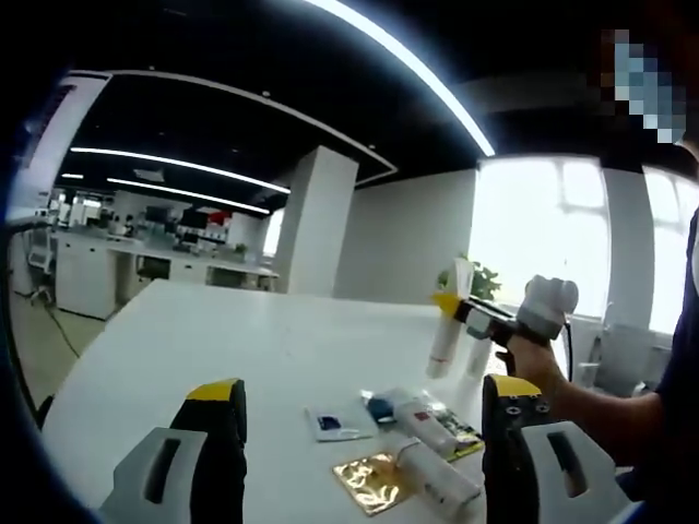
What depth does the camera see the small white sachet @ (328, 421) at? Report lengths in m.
0.225
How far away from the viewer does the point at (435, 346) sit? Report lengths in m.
0.322
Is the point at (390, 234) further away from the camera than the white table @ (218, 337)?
Yes.
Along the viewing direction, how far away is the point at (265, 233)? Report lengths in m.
4.762
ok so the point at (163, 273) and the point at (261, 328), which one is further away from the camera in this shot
point at (163, 273)
